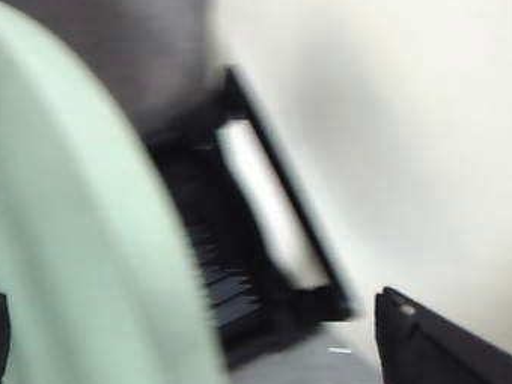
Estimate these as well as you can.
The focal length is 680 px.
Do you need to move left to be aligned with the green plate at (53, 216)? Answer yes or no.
yes

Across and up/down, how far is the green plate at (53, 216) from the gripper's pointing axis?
left 46 mm, down 20 mm

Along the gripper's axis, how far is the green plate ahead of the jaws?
about 93 mm

